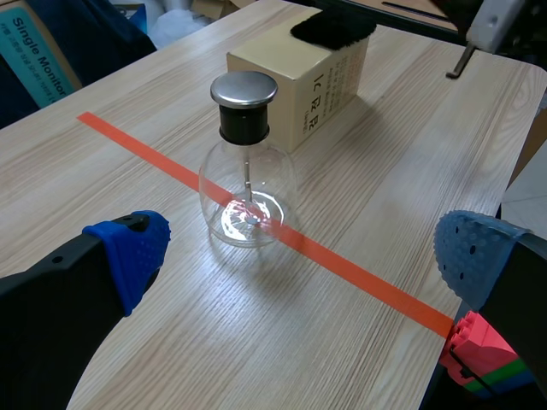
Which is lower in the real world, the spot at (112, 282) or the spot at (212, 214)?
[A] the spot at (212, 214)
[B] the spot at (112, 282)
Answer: A
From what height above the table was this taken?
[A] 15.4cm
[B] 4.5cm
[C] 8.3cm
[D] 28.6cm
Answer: D
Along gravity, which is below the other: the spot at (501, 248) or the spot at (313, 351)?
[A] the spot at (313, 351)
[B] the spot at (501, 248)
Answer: A
